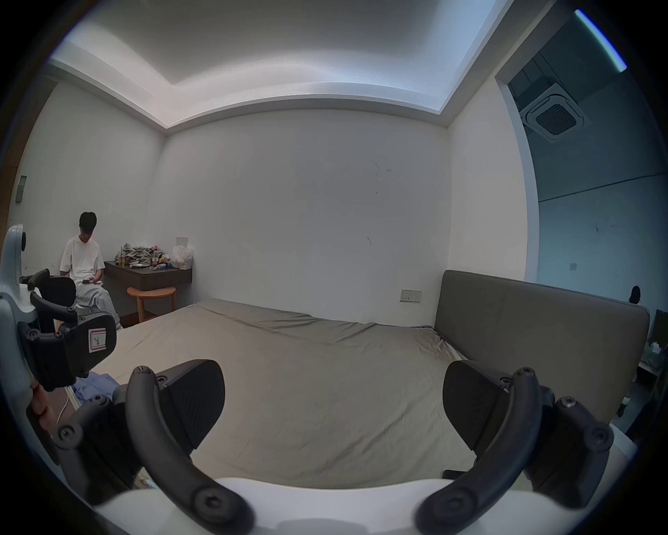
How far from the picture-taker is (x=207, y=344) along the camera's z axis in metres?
0.834

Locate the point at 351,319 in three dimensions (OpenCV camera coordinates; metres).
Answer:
(0.142, 0.415, 1.553)

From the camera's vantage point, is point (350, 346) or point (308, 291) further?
point (308, 291)

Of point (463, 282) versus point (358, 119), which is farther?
point (358, 119)

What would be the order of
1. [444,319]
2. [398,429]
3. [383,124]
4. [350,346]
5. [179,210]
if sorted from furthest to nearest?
[179,210] → [383,124] → [444,319] → [350,346] → [398,429]

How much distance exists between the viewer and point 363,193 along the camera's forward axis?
4.900ft

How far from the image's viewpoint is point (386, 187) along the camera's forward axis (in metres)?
1.480

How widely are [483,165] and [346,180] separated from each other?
104.6 cm

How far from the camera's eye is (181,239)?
63.72 inches

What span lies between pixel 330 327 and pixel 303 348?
1.230 ft

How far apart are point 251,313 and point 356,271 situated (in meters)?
0.870

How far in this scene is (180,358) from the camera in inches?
25.55

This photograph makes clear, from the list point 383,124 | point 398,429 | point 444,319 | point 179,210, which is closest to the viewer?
point 398,429

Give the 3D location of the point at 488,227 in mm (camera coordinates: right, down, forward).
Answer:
(947, -249, 956)

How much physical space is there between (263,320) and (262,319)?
1.6 centimetres

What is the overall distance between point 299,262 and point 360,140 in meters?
1.163

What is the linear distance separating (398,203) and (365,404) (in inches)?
54.99

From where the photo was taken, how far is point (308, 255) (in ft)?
5.070

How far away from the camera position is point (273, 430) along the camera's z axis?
1.430ft

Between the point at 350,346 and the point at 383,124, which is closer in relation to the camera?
the point at 350,346

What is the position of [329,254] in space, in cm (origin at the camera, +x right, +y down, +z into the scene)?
(-3.8, -10.5, 153.5)

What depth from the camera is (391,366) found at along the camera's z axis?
2.927ft

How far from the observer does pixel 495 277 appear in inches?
31.97
